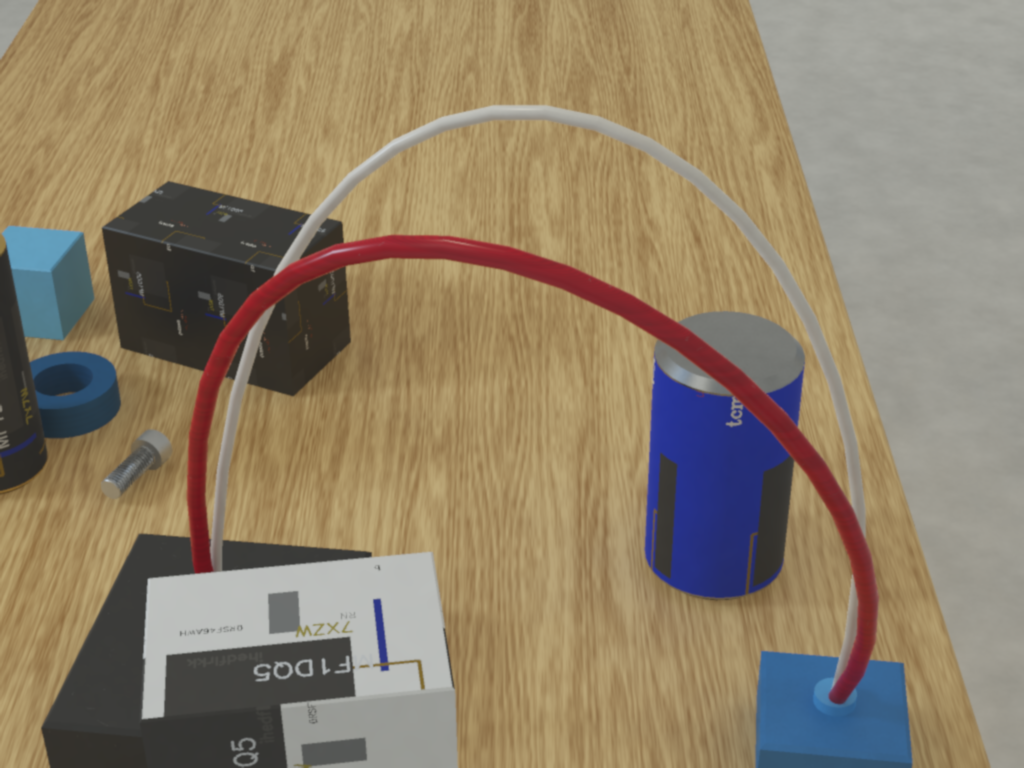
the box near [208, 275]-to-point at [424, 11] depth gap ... 49.6 centimetres
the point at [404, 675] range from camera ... 51.4 centimetres
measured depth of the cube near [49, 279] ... 95.5 centimetres
